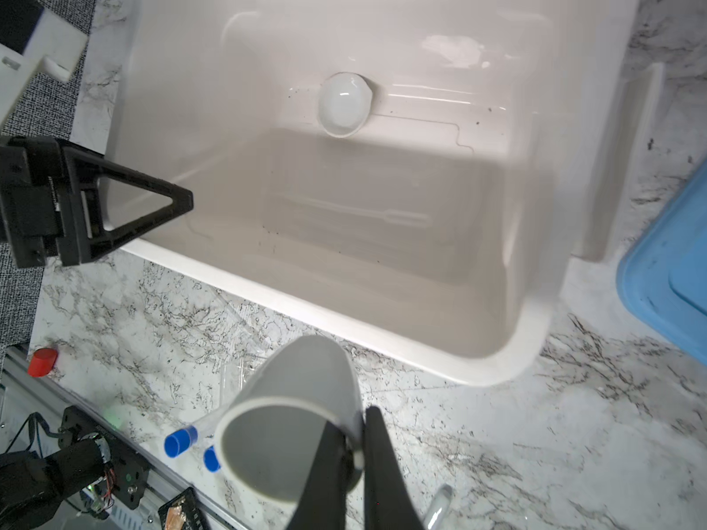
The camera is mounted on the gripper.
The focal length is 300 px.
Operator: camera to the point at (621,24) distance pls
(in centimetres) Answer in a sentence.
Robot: The camera is 12.3 cm from the point at (621,24).
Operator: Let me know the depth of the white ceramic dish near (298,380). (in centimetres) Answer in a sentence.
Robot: That's 9.2 cm.
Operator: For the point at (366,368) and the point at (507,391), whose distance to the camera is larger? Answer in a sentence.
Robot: The point at (366,368), it's more distant.
